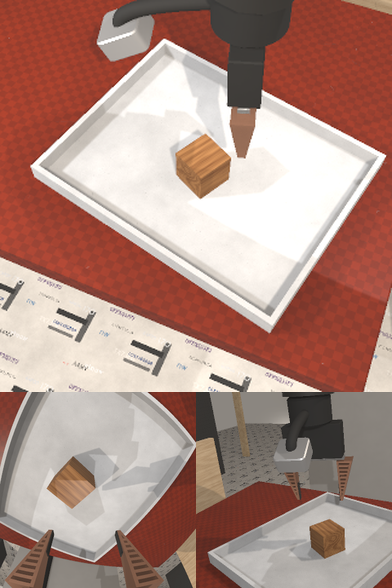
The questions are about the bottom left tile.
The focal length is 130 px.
(1) Is the cube at pixel (72, 483) right of the gripper or left of it? Format: JSON
Solution: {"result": "left"}
(2) How far ahead along the tool axis is the cube at pixel (72, 483) from the TCP? Give it in millimeters. Format: JSON
Solution: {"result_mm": 31}
